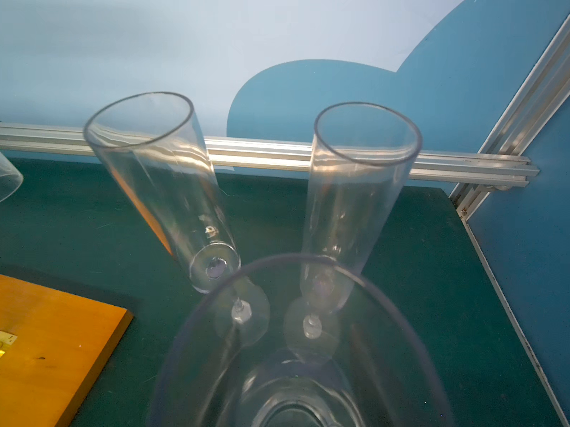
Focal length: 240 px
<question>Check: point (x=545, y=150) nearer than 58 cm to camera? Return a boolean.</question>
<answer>True</answer>
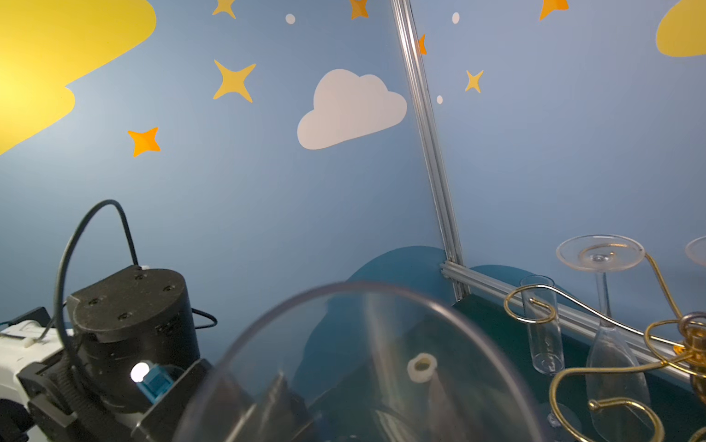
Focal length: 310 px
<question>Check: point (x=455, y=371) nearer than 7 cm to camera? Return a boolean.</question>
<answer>False</answer>
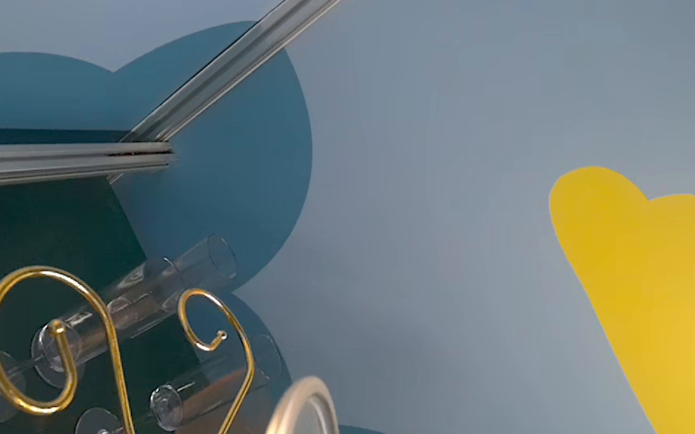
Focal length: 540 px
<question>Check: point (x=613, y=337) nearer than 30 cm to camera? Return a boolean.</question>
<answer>False</answer>
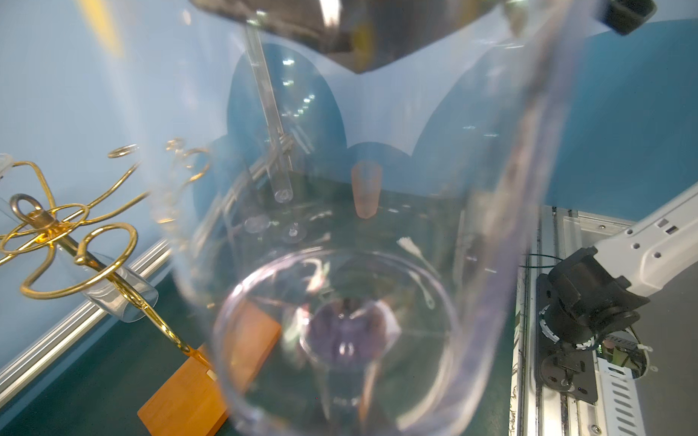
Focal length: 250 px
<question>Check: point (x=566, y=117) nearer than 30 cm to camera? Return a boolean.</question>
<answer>False</answer>
